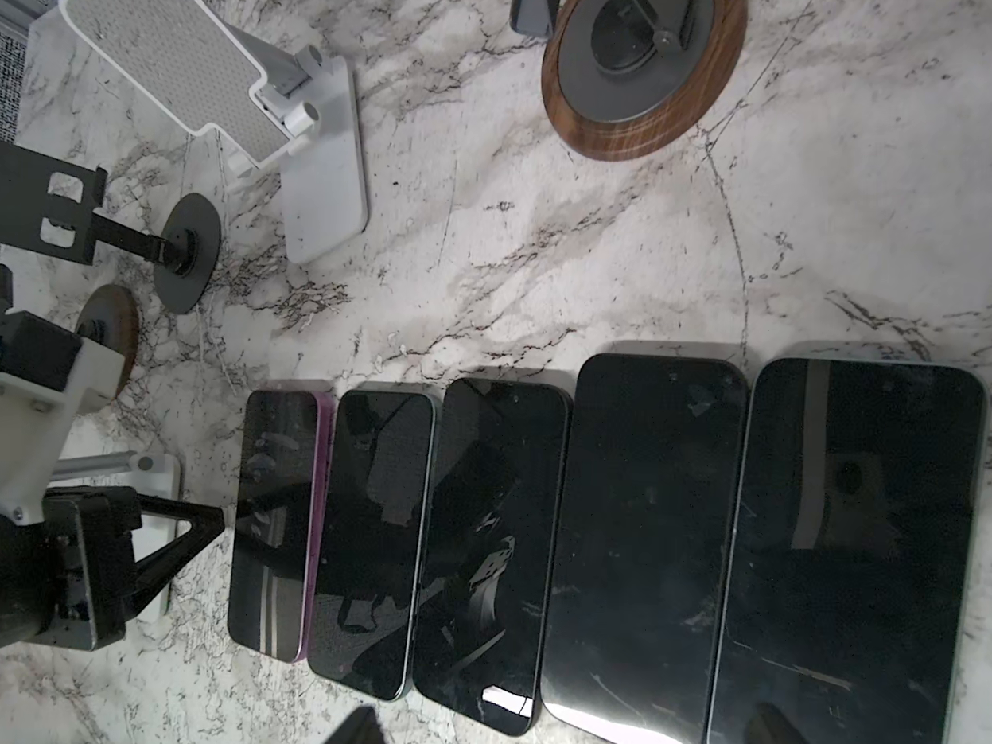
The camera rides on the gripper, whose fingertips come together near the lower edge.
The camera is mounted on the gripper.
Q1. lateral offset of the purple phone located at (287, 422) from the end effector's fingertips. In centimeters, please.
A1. 15.8cm to the left.

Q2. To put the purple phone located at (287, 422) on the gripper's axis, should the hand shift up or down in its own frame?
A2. Down.

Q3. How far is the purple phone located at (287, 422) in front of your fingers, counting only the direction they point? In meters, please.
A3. Approximately 0.227m.

